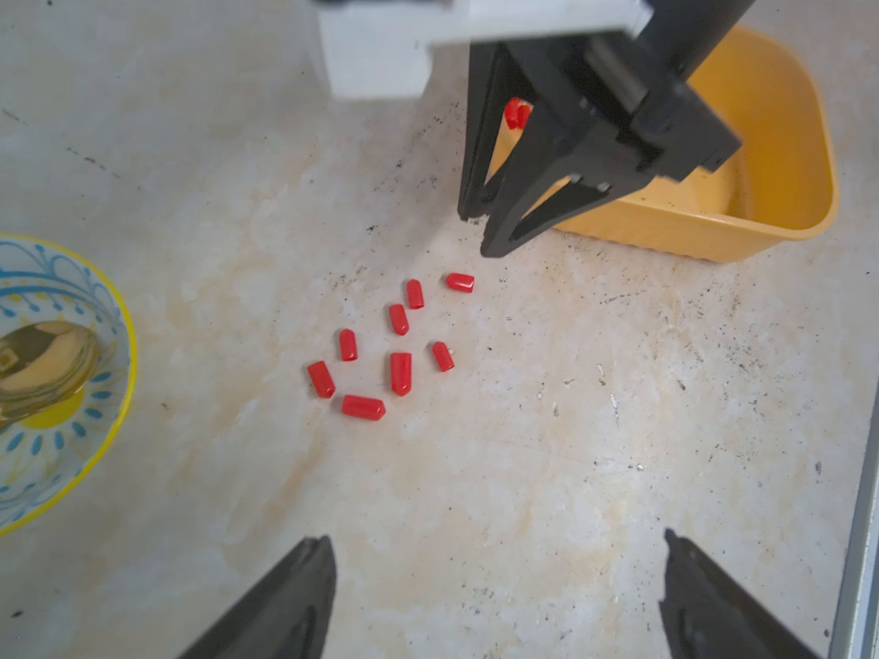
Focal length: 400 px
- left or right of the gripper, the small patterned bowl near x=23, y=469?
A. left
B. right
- A. left
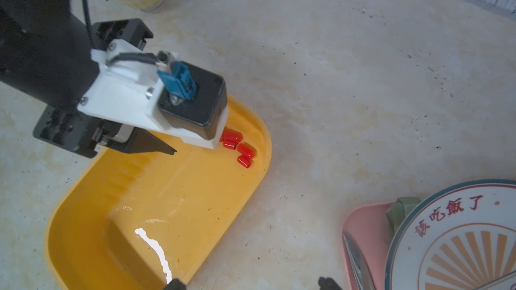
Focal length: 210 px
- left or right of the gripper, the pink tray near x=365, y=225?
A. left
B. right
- B. right
